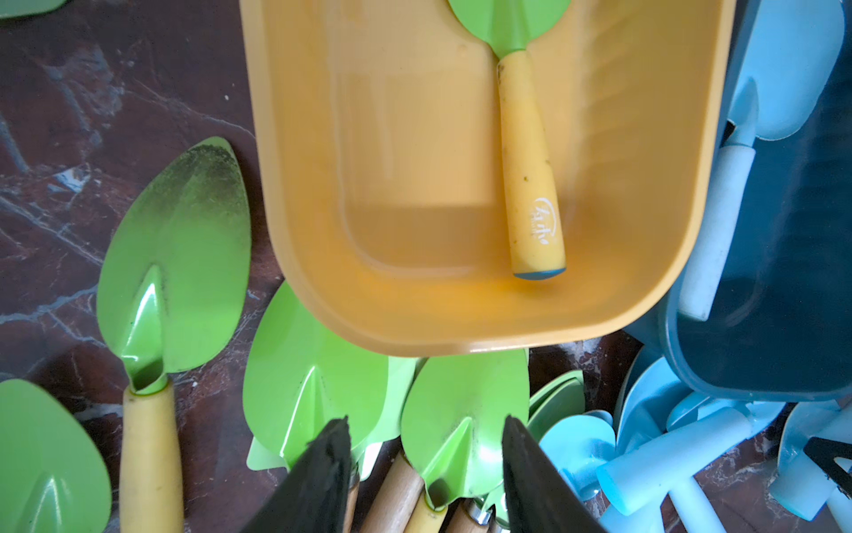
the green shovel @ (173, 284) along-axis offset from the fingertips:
51 mm
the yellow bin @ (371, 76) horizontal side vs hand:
left
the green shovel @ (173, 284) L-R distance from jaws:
110 mm left
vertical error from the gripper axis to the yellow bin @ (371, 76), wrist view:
99 mm up
